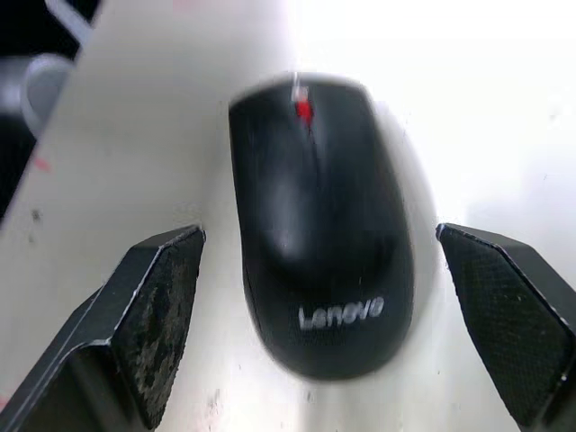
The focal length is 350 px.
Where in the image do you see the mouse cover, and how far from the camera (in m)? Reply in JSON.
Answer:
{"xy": [319, 225], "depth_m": 0.106}

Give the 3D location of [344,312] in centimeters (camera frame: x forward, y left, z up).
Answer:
(10.2, -1.6, -2.9)

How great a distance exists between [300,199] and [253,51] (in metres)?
0.10

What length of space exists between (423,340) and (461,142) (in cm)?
8.3

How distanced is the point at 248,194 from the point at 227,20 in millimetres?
111

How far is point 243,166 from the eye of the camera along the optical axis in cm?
12.5

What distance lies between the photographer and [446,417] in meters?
0.11

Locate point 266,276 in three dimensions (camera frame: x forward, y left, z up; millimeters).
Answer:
(106, 7, -19)

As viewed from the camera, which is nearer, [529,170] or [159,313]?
[159,313]

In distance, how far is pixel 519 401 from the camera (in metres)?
0.07

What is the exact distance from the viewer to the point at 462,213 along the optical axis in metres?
0.14

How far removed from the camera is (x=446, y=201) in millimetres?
139

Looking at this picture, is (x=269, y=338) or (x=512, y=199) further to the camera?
(x=512, y=199)

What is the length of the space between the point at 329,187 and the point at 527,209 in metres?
0.08

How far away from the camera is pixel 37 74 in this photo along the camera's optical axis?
0.922 ft

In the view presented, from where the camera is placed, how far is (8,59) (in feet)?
0.90

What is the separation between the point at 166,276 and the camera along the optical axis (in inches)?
2.82

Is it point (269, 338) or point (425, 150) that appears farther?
point (425, 150)
